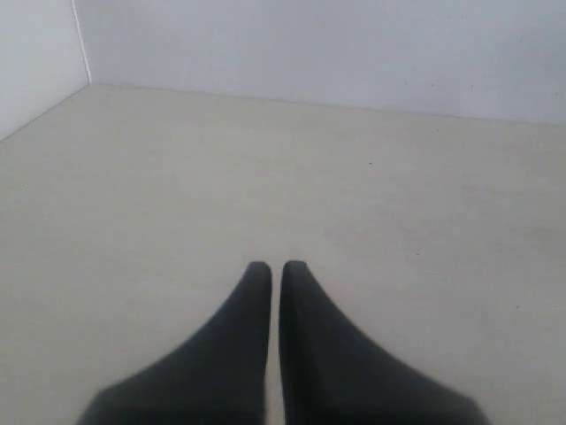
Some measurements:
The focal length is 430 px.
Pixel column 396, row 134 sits 58.8 cm from the camera.
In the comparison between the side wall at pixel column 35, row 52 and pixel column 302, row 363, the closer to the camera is pixel column 302, row 363.
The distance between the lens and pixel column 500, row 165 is 51.8 cm.
